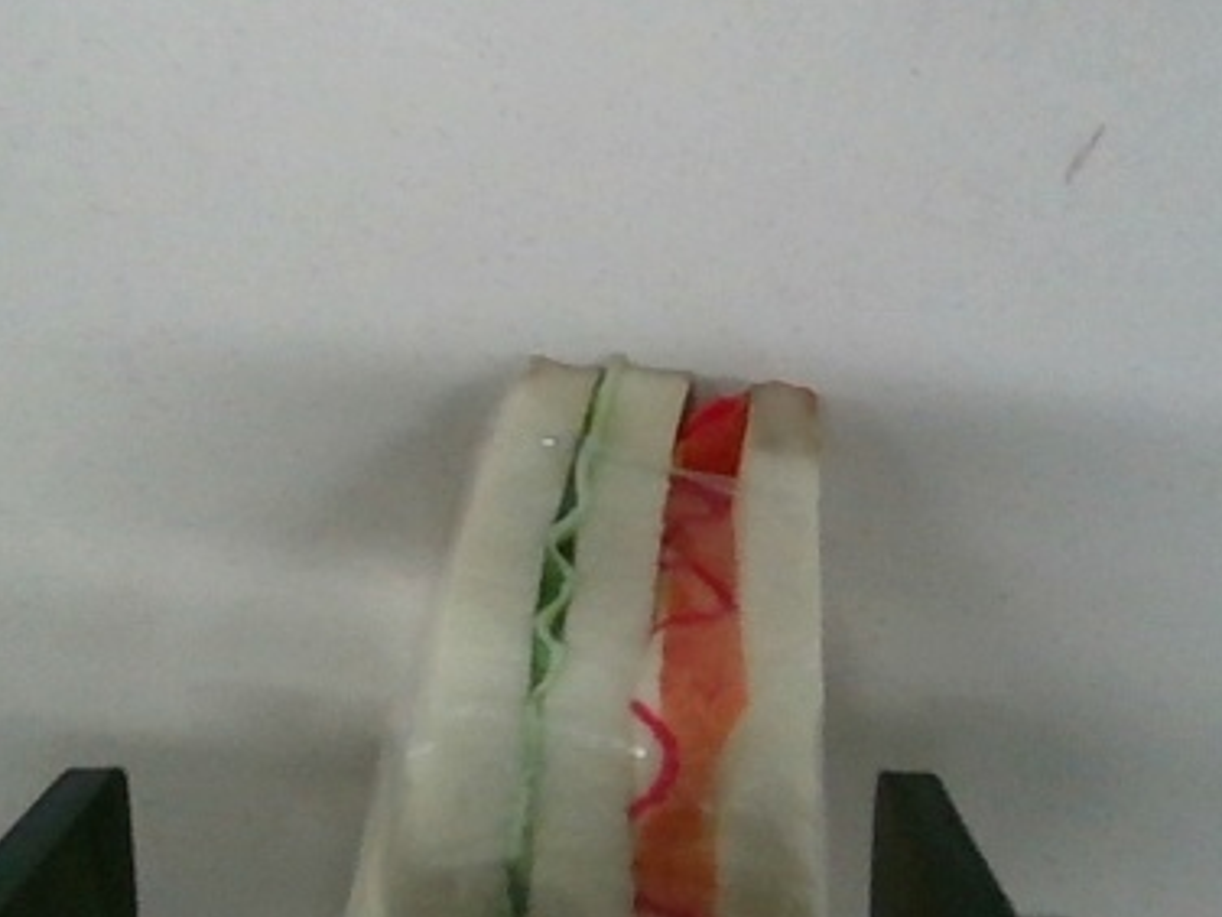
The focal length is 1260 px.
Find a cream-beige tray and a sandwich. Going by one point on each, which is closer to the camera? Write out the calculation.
Cream-beige tray: pixel (209, 82), depth ≈ 18.3 cm
Sandwich: pixel (612, 733), depth ≈ 12.2 cm
Compare the depths: 12.2 < 18.3
Closer to the camera: sandwich
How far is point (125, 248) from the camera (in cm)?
18.6
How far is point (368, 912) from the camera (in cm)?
13.0
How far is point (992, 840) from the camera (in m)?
0.210
